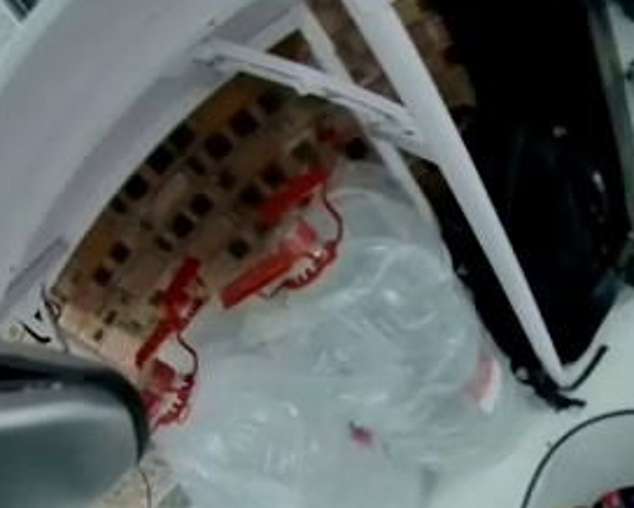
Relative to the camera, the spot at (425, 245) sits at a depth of 382 mm.
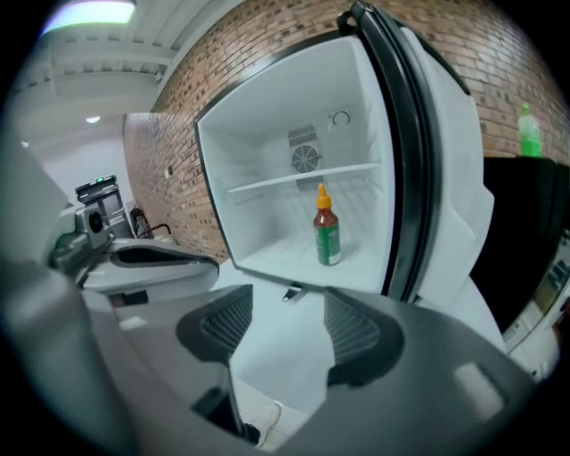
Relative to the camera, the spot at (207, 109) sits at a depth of 228 mm.
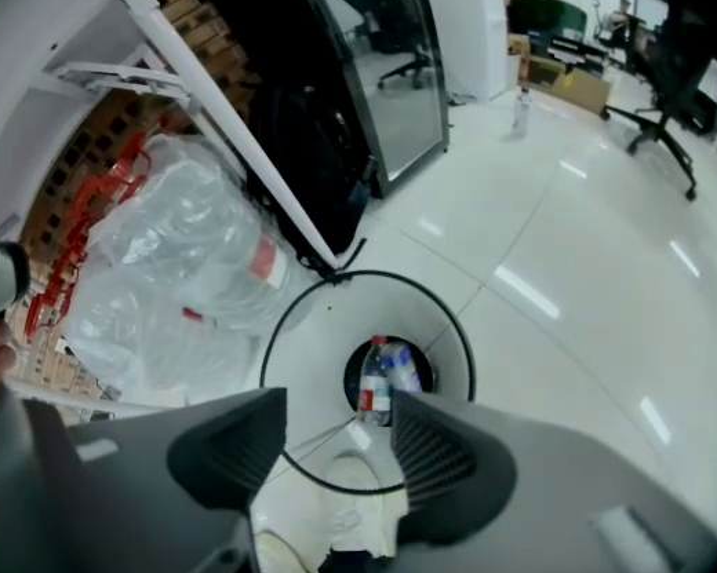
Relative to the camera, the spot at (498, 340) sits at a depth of 403 mm.
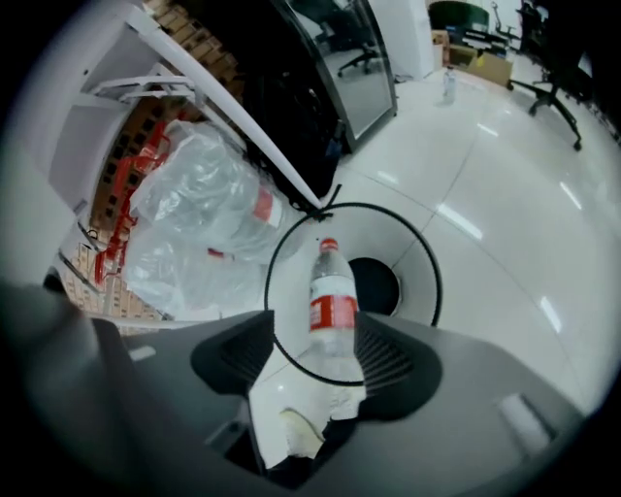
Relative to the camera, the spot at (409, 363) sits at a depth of 42 mm.
